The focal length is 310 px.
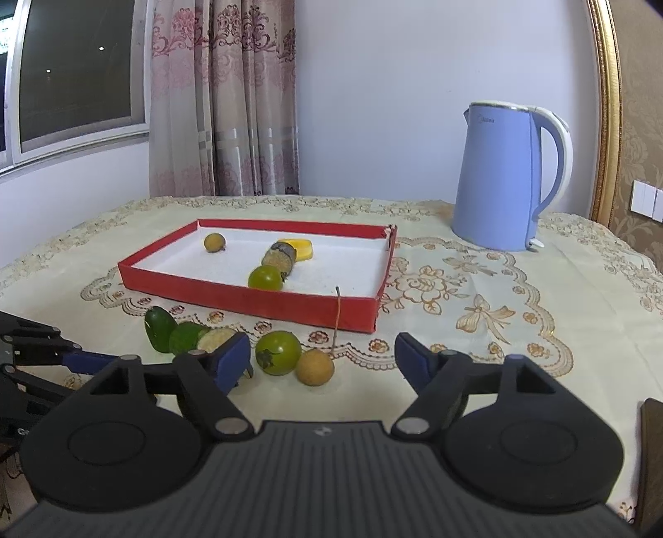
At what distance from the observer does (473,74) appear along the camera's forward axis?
84.4cm

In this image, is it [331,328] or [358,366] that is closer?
[358,366]

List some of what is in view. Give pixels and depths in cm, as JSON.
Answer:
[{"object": "green tomato", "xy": [277, 352], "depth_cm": 21.0}, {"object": "blue electric kettle", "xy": [502, 177], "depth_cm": 39.9}, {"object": "thin twig", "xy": [337, 314], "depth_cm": 25.8}, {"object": "longan", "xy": [314, 368], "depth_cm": 20.5}]

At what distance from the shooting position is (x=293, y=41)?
1185 millimetres

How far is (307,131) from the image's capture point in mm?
1374

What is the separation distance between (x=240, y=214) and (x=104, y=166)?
75.2cm

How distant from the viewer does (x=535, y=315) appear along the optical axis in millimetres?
269

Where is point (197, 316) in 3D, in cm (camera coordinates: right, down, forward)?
(-12.7, 5.6, 29.4)

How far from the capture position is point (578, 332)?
233 millimetres

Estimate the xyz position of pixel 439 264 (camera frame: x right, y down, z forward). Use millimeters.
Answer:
(154, 4, 385)

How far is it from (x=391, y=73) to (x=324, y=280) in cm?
107.6

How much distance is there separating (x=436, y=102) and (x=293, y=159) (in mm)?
716

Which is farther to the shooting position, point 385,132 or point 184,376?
point 385,132

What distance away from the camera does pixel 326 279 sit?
35.4cm

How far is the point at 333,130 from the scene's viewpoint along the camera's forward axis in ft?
4.25

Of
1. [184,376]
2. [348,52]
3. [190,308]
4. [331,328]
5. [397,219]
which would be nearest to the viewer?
[184,376]

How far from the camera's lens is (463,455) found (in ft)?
0.14

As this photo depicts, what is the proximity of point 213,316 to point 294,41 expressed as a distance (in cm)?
142.3
